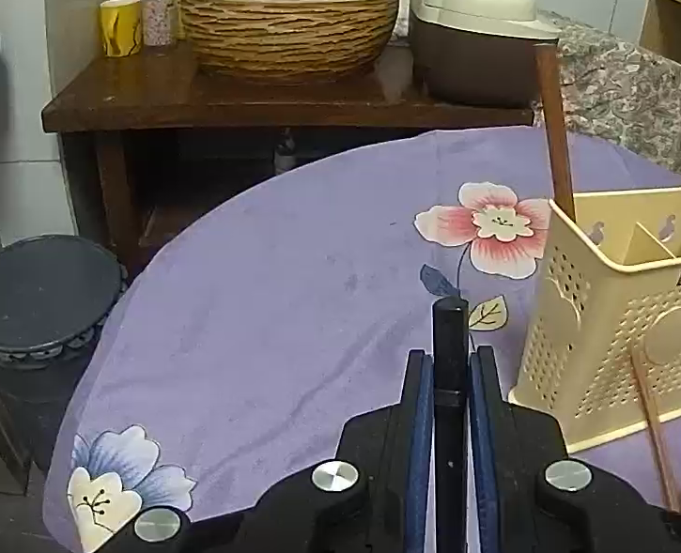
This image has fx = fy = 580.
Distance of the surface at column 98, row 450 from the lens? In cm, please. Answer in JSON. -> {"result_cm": 33.2}
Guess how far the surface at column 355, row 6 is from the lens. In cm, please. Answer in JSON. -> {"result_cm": 80.2}
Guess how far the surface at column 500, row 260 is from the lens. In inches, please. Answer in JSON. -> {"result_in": 20.0}
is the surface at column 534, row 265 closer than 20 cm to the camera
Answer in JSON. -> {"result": false}
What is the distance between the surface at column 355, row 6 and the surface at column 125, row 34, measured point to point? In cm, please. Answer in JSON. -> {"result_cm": 49.1}
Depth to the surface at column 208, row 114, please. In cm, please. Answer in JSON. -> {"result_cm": 82.3}
